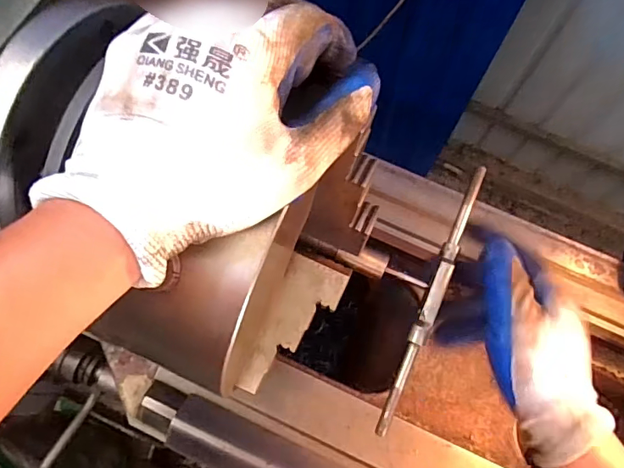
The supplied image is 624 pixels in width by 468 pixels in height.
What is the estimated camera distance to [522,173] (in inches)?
62.27

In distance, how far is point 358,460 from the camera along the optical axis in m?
0.486

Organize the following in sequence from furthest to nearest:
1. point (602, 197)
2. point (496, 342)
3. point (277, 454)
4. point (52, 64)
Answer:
point (602, 197) → point (277, 454) → point (496, 342) → point (52, 64)

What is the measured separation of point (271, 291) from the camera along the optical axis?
0.965 feet

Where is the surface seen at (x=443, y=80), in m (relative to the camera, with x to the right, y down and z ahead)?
(0.330, -0.383, 1.190)

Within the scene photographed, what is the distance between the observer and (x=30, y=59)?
26.0cm

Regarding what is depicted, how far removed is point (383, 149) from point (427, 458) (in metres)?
1.084

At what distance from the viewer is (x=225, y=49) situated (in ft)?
0.583

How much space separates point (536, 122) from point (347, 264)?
129.2cm

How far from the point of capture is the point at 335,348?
1.009 m

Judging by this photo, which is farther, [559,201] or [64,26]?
[559,201]

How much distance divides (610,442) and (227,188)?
0.874ft

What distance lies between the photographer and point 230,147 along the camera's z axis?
0.182 metres

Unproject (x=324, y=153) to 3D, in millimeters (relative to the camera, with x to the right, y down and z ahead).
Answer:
(5, -34, 202)

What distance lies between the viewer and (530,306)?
294 mm

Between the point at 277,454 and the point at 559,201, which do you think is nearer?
the point at 277,454

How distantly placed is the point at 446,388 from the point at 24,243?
51.6 cm

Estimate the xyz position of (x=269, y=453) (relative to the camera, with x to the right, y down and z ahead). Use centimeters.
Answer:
(-4.7, 24.1, 52.3)

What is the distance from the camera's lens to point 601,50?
1117 mm

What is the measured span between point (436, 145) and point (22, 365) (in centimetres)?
136.6

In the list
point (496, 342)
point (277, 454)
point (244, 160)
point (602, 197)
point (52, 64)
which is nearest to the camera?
point (244, 160)
